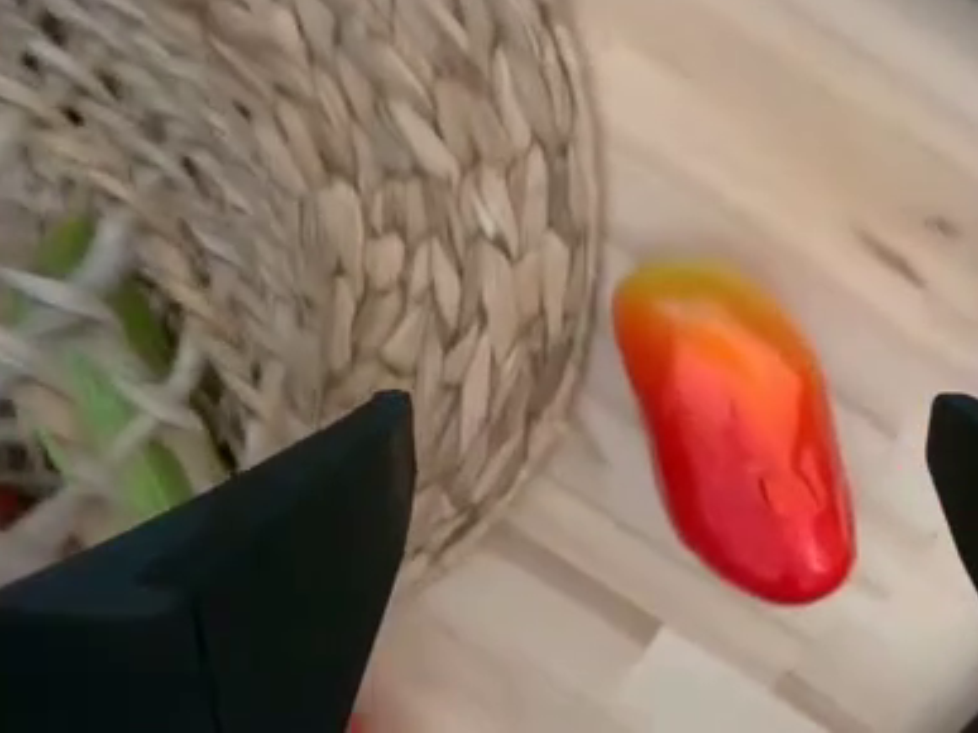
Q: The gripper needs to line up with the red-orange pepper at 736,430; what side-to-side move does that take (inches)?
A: right 1.1 inches
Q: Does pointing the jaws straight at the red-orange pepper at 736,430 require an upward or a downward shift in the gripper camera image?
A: down
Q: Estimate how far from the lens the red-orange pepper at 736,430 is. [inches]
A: 9.7 inches
